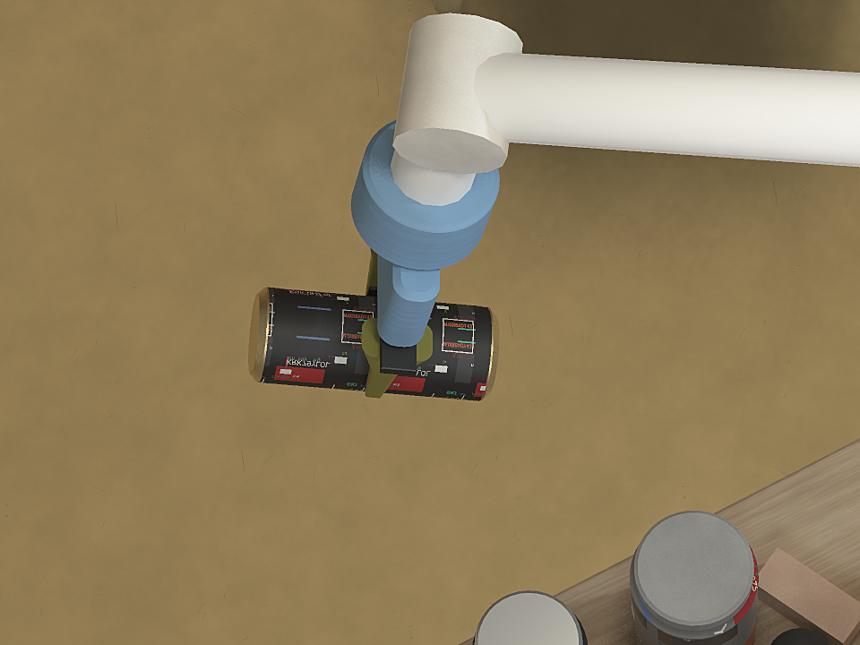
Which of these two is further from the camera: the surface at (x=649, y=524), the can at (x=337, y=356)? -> The surface at (x=649, y=524)
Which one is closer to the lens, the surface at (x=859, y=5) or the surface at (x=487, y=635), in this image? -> The surface at (x=487, y=635)
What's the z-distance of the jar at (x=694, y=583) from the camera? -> 1.85 m
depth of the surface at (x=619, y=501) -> 2.97 m
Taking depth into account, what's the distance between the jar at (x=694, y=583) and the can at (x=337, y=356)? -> 0.24 m
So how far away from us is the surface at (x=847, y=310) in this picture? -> 3.02 m
